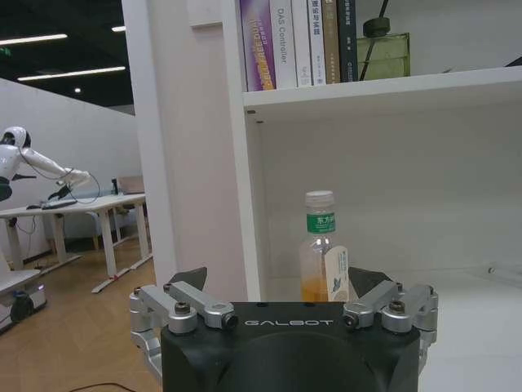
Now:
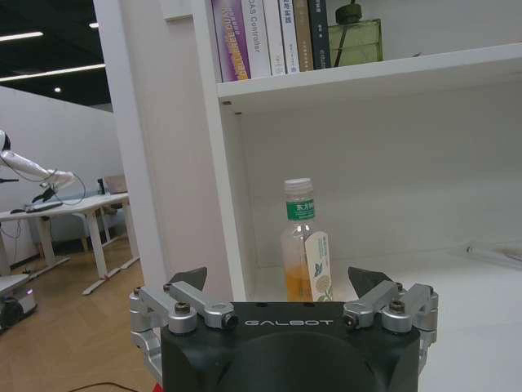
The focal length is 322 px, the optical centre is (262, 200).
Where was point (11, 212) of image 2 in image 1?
[27, 208]
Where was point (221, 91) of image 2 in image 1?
[246, 100]
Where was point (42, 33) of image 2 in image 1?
[66, 36]
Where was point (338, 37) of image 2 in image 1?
[365, 49]
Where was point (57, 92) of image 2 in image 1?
[77, 92]
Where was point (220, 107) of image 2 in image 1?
[245, 116]
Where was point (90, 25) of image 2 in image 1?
[114, 29]
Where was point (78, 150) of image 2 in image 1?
[94, 150]
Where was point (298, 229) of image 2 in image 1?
[318, 242]
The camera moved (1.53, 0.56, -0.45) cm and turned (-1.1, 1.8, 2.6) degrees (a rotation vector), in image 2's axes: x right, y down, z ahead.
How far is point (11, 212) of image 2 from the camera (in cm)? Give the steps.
Match in image 1: (27, 208)
Lens distortion: small
Corrected for the turn = (27, 208) rotated by (1.1, -1.8, -2.6) degrees = (12, 213)
Shift in x = 12 - 11 = 1 px, too small to triangulate
Depth ~ 289.2 cm
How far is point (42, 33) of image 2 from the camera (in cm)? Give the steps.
Match in image 1: (66, 36)
Lens distortion: small
Corrected for the turn = (66, 36) rotated by (1.1, -1.8, -2.6) degrees = (42, 34)
Shift in y = 34 - 33 = 1 px, too small to triangulate
Depth ~ 567.1 cm
